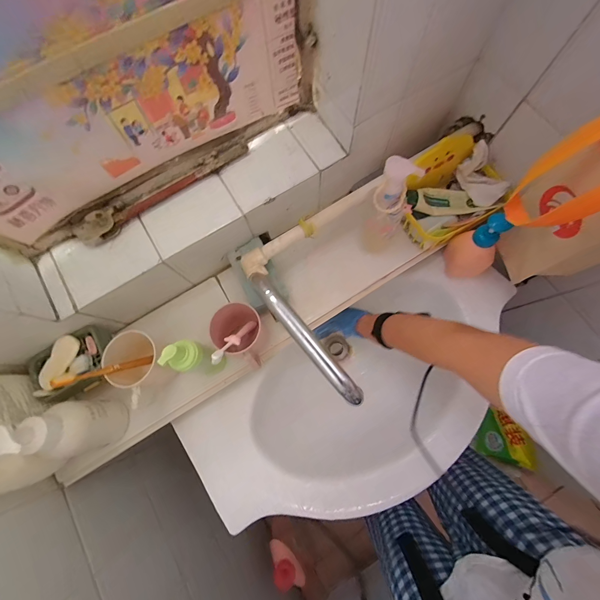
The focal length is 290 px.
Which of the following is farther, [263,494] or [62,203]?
[263,494]

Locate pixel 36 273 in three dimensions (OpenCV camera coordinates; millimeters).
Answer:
(-427, -43, 462)

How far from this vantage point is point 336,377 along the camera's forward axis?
25.8 centimetres

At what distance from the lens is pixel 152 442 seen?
0.752 m

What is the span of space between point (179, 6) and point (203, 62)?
0.200 feet

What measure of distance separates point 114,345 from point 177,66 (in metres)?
0.442

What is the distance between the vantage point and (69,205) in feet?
1.397

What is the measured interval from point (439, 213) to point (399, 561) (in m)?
0.661

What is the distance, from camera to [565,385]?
0.231m

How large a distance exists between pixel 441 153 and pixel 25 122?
601 mm

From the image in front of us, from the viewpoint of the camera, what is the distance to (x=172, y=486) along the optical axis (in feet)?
2.418

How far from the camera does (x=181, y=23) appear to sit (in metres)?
0.328

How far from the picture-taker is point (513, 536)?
451 millimetres

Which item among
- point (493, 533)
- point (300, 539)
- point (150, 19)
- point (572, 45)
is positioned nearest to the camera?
point (150, 19)

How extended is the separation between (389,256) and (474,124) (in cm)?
28.5

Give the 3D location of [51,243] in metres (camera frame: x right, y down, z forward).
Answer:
(-0.406, -0.092, 0.465)

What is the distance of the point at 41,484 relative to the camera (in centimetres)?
47.1

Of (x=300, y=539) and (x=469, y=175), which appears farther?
(x=300, y=539)

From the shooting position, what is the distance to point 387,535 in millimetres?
615

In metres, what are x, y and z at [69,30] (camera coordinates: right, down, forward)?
(-0.229, -0.267, 0.283)

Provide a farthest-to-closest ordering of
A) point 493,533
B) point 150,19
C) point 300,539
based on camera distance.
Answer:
point 300,539 > point 493,533 > point 150,19

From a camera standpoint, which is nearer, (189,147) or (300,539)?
(189,147)

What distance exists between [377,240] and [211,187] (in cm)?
31.9
